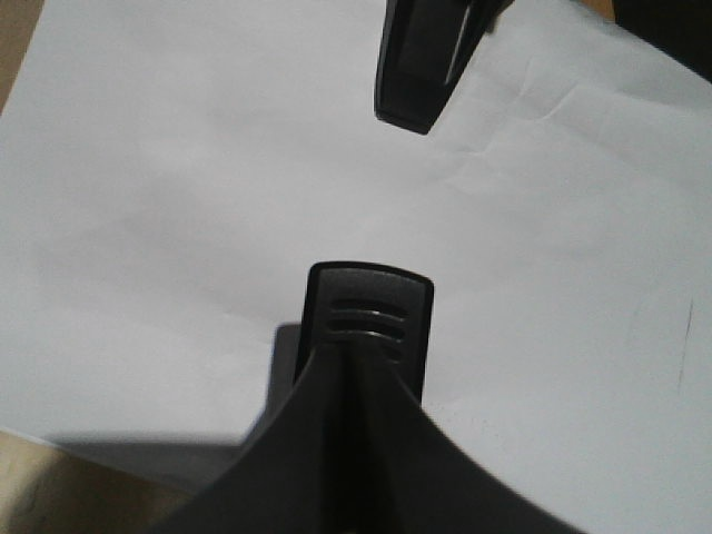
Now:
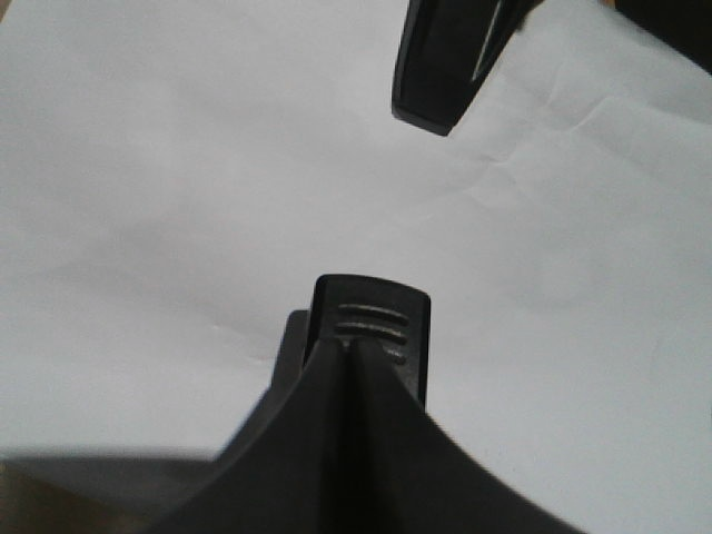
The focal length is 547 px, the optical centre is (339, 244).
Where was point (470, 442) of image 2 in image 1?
[460, 404]
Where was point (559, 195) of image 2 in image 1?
[533, 179]
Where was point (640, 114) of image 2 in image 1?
[608, 100]
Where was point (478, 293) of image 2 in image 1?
[463, 272]
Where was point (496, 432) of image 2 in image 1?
[484, 394]
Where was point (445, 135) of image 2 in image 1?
[425, 133]
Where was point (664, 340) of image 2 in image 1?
[636, 305]
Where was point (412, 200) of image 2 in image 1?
[398, 192]
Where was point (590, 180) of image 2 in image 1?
[562, 164]
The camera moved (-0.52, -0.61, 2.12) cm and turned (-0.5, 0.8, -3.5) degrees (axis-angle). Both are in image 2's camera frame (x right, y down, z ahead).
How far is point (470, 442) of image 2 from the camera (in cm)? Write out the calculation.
Same point in image 1: (460, 404)
Lens distortion: small
Without the rotation = (460, 404) rotated by (0.5, -0.8, 3.5) degrees = (442, 405)
Disparity in y = 405 - 442 = -37 px
Pixels from centre = 405 - 244 = 161 px
Depth = (focal length × move down - pixels from centre × move ahead) / disparity = (547 × (-0.61) - 161 × 2.12) / (-37) = (-333.67 - 341.32) / (-37) = -674.99 / (-37) = 18.2 cm
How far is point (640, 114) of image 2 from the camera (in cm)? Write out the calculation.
Same point in image 1: (608, 100)
Lens distortion: small
Without the rotation = (608, 100) rotated by (0.5, -0.8, 3.5) degrees = (608, 112)
Disparity in x = 608 - 640 = -32 px
Pixels from centre = 608 - 339 = 269 px
Depth = (focal length × move right - pixels from centre × move ahead) / disparity = (547 × (-0.52) - 269 × 2.12) / (-32) = (-284.44 - 570.28) / (-32) = -854.72 / (-32) = 26.7 cm
